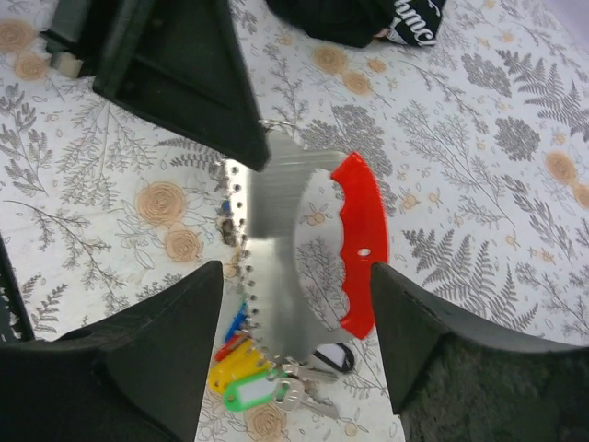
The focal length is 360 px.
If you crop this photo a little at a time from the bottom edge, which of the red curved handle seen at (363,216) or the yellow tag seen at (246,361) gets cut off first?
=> the yellow tag
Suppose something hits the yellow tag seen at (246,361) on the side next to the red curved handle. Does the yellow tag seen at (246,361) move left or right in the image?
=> left
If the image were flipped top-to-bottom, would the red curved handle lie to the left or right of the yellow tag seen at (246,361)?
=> right
